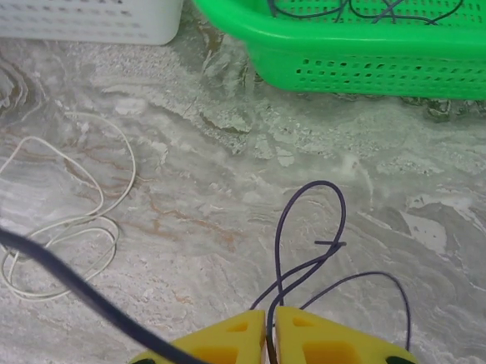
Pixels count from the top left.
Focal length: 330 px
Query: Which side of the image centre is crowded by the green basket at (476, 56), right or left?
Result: right
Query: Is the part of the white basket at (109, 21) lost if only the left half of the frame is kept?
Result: no
